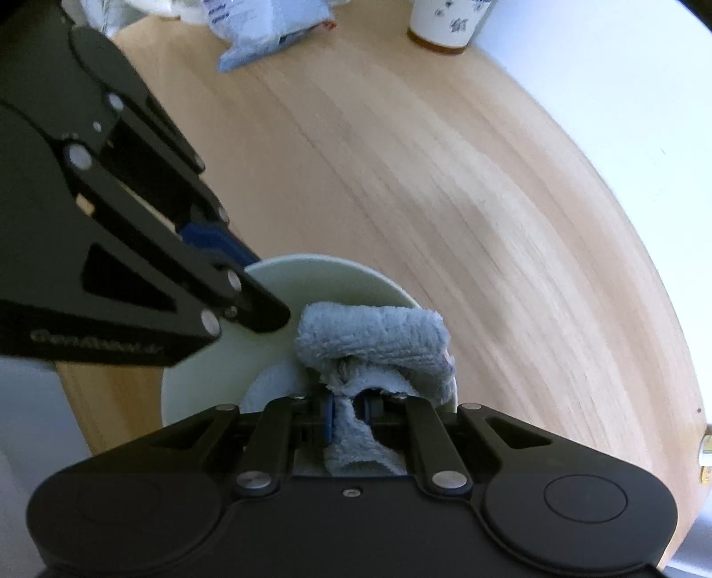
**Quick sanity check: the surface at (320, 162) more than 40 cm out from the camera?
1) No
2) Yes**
1

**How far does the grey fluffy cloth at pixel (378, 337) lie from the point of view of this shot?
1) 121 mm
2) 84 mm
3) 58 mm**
1

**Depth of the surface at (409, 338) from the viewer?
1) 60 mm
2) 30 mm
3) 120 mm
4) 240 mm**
3

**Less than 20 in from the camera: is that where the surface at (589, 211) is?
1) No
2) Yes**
2

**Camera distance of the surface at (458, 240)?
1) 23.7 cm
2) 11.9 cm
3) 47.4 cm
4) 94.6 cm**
1

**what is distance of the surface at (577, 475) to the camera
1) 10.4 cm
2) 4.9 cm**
2

